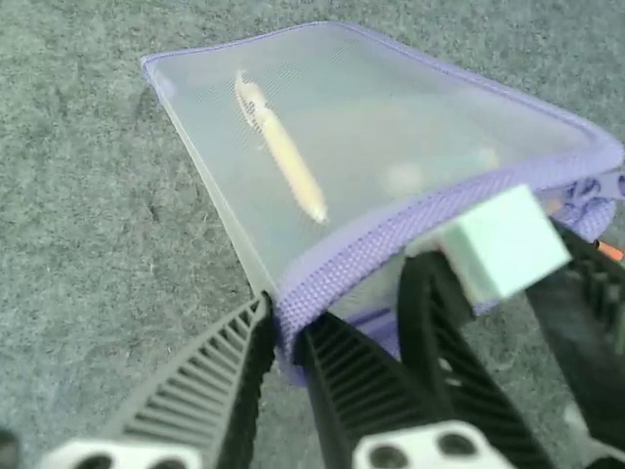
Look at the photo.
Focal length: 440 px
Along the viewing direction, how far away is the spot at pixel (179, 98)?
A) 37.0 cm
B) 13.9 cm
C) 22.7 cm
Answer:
C
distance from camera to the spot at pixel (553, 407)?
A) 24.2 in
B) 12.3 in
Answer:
B
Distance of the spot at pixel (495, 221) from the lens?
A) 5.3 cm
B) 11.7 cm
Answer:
B
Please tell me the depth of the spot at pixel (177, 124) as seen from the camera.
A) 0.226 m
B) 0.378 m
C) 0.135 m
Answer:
A
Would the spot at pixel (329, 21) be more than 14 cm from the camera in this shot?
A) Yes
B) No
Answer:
A
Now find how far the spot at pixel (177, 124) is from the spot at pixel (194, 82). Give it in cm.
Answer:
2.4 cm
